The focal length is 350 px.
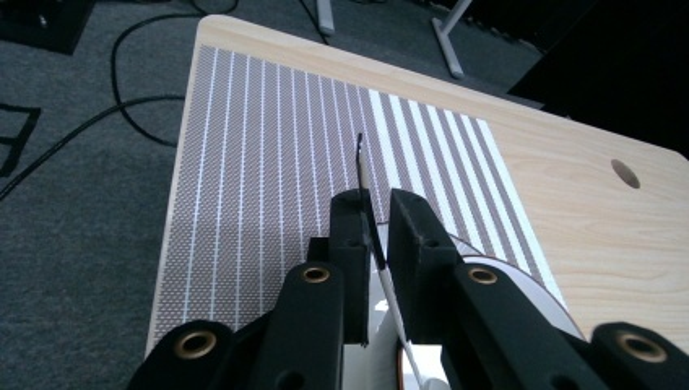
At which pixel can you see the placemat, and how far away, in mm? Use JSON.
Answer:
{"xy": [260, 163], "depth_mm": 246}

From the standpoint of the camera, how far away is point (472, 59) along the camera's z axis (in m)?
2.091

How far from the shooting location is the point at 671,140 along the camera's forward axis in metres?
1.294

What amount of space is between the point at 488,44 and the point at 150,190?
7.366ft

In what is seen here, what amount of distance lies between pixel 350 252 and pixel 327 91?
263 mm

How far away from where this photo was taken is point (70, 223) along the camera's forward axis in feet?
2.524

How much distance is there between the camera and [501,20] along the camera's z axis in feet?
7.749

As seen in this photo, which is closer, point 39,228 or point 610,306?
point 610,306

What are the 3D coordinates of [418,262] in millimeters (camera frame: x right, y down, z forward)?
(16, 14, 76)

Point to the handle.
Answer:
[363, 166]

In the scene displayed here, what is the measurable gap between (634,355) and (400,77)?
0.359 metres

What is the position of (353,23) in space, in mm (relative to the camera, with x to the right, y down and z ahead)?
(44, -863, 1766)

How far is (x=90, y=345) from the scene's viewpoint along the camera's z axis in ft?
2.211

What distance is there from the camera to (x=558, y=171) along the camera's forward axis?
40.7 cm

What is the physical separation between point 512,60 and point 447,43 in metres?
0.639

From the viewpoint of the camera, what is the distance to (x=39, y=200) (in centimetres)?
76.9

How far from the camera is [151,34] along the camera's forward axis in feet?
3.771

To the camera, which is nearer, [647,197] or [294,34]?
[647,197]

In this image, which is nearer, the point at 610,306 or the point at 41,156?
the point at 610,306
